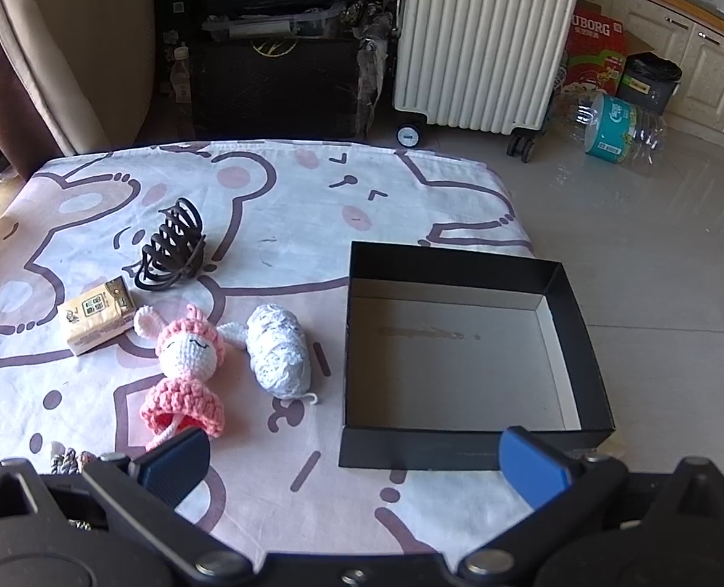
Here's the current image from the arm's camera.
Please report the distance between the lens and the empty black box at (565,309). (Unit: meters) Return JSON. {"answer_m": 0.386}
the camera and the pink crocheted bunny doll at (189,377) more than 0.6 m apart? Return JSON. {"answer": false}
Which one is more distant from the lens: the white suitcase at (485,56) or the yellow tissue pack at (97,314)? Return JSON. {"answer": "white suitcase"}
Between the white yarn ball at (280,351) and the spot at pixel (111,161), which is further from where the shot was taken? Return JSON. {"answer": "spot at pixel (111,161)"}
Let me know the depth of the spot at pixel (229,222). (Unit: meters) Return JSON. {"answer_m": 0.510}
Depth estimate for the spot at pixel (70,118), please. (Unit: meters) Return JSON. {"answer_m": 0.553}
